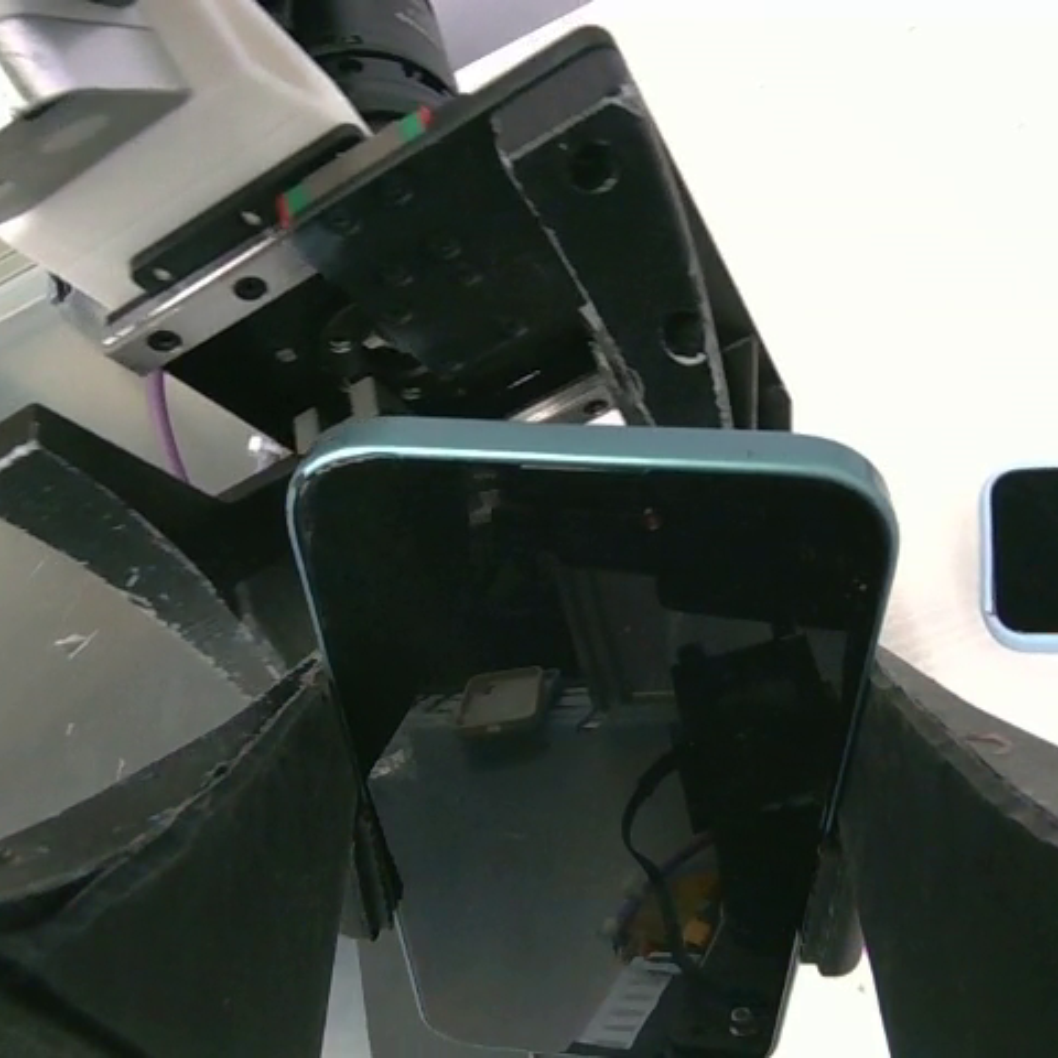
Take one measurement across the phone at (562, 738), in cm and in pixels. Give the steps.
Real span ≈ 6.6 cm
Opposite edges: (349, 731), (847, 749)
Apparent span = sqrt((847 - 349)^2 + (749 - 731)^2) = 498 px
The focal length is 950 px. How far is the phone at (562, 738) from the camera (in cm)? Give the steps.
Distance = focal length * real span / apparent span = 950 * 6.6 / 498 = 12.6 cm
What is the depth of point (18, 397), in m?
0.617
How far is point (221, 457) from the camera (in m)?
0.536
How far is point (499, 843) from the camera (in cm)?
13.8
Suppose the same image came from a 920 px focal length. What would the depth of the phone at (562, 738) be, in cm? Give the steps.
Distance = focal length * real span / apparent span = 920 * 6.6 / 498 = 12.2 cm
